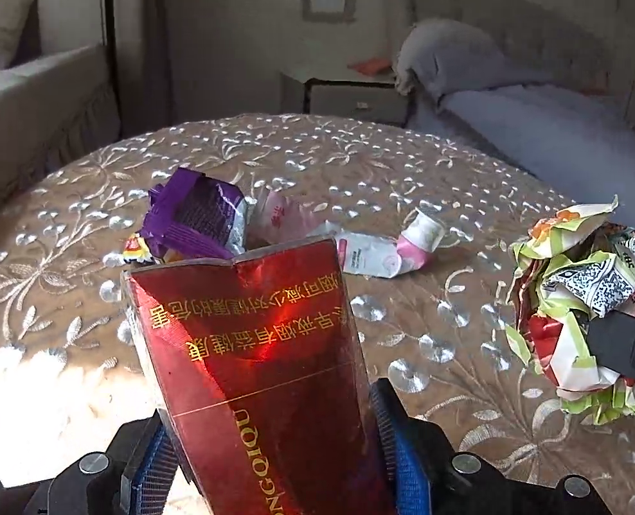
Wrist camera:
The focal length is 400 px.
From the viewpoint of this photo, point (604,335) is 99mm away.
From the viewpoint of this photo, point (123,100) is 1191mm away.
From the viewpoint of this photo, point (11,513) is 50mm away.
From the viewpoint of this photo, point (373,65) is 1757mm away.
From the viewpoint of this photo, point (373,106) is 1578mm away.
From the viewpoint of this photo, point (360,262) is 301mm away.
